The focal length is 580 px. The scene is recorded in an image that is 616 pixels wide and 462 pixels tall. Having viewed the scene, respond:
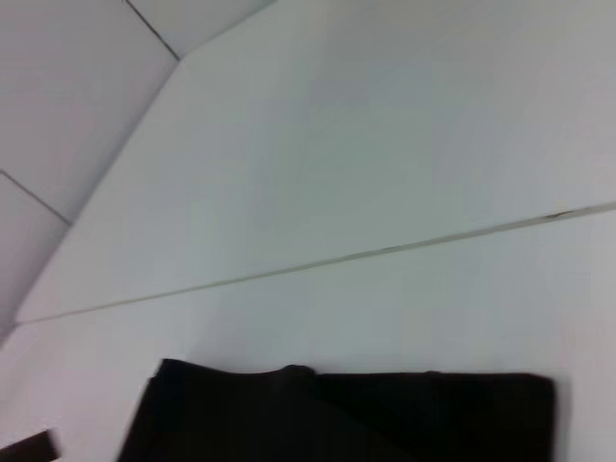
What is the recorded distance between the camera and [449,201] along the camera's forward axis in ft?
1.346

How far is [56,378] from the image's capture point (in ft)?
2.006

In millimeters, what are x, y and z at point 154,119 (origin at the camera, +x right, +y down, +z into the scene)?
(-265, -188, 974)

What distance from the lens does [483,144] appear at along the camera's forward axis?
0.427 m

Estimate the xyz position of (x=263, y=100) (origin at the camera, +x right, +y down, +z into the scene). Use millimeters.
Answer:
(-64, -167, 736)

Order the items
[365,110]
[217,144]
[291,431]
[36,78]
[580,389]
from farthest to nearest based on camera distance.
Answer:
1. [36,78]
2. [217,144]
3. [365,110]
4. [291,431]
5. [580,389]

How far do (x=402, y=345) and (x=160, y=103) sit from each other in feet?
2.568

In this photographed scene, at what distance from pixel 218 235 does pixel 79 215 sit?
16.95 inches

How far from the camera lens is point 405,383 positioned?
12.85 inches

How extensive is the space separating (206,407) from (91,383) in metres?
0.192

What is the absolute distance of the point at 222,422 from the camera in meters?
0.401

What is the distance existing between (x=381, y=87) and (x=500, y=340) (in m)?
0.331

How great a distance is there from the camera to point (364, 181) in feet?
1.608

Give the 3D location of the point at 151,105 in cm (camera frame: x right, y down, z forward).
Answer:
(-28.7, -22.6, 103.7)

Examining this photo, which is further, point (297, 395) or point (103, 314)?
point (103, 314)

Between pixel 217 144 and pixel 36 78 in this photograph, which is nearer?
pixel 217 144

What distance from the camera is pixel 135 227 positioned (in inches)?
28.84

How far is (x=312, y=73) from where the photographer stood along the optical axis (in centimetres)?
69.9

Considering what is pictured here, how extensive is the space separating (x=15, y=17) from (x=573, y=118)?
32.33 inches

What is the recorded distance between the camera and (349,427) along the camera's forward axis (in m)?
0.332

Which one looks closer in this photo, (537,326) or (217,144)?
(537,326)

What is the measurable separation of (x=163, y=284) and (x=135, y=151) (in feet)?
1.313

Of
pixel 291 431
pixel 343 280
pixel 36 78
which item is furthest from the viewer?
pixel 36 78
